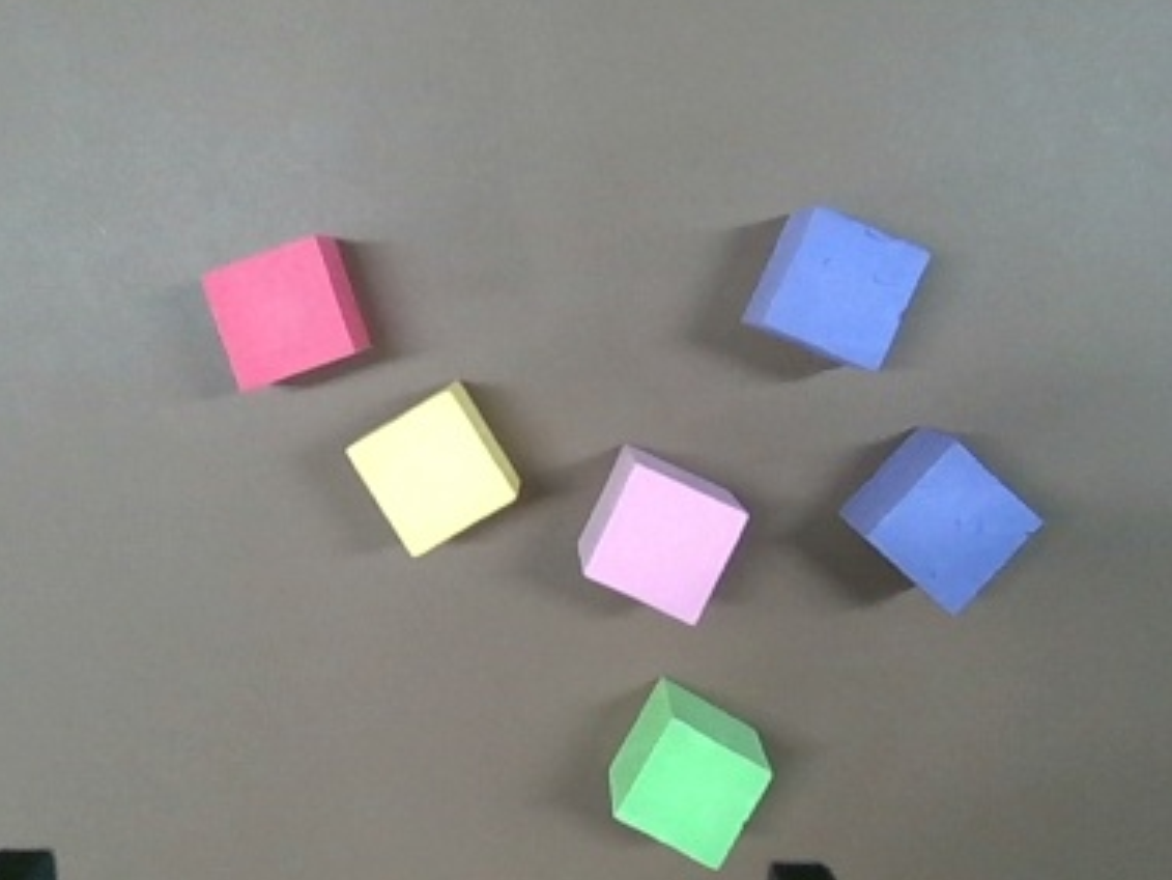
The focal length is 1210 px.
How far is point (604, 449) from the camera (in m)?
0.637
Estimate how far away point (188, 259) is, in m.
0.632
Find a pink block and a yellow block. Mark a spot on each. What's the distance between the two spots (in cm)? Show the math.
Pink block: at (660, 533), depth ≈ 57.7 cm
Yellow block: at (433, 464), depth ≈ 57.9 cm
Offset across the image ≈ 11.3 cm
Depth offset = 57.9 - 57.7 = 0.2 cm
Total distance = √(offset across the image² + depth offset²) = √(11.3² + 0.2²) = 11.3 cm
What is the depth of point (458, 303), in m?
0.629
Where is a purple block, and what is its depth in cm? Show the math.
Location: (931, 511)
Edge pixels: (886, 465), (999, 572)
Span in the image = √((999 - 886)² + (572 - 465)²) = 156 px
Real span ≈ 7.5 cm
Distance from the camera = focal length · real span / span in the image = 1210 · 7.5 / 156 = 58.2 cm
